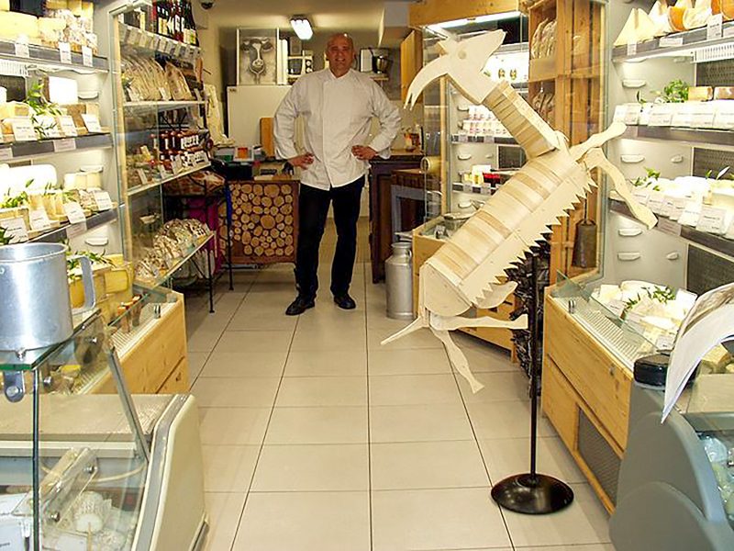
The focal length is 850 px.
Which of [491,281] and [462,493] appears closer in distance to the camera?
[491,281]

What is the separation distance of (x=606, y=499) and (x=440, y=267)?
1156 mm

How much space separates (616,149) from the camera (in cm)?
369

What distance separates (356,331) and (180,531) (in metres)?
3.48

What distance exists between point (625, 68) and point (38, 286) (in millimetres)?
2739

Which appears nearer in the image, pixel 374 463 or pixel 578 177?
pixel 578 177

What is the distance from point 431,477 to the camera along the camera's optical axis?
3.35 m

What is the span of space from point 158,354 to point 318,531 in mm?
972

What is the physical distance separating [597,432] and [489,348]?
208 centimetres

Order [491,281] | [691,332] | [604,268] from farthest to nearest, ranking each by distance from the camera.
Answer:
[604,268]
[491,281]
[691,332]

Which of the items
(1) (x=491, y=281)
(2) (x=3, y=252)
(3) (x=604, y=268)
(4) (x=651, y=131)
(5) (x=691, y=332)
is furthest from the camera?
(3) (x=604, y=268)

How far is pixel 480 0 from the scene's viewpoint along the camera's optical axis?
5059mm

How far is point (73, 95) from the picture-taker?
12.1 feet

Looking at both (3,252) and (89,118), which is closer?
(3,252)

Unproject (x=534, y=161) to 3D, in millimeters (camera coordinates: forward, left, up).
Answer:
(2471, -487, 332)

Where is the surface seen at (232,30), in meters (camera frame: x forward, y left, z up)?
(12.23, 1.93, 3.52)

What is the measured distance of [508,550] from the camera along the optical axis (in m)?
2.79

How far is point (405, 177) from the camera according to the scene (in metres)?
6.81

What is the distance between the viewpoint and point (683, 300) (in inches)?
123

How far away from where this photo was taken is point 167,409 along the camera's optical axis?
241 centimetres

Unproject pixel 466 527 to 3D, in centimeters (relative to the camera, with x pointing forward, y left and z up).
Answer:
(295, -35, -87)

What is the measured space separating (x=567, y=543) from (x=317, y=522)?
859mm

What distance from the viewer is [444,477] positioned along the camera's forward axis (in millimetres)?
3361
